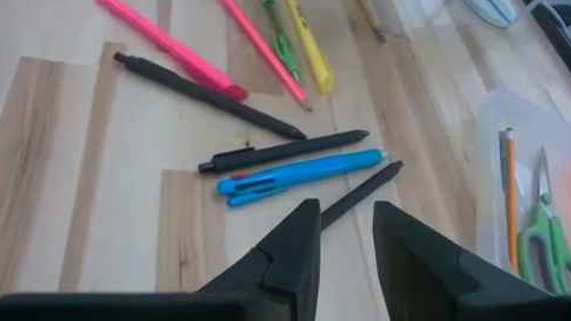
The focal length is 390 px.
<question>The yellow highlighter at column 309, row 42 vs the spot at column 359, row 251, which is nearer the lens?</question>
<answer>The spot at column 359, row 251</answer>
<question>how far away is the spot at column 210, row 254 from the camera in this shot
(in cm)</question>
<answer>22.7 cm</answer>
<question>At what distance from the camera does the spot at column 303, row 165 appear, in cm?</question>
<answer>27.0 cm</answer>
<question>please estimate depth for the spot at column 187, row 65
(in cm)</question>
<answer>28.7 cm</answer>
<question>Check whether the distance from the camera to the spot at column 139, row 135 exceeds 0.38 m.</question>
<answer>No</answer>
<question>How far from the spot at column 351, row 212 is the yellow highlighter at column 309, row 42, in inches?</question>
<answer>6.5 in</answer>
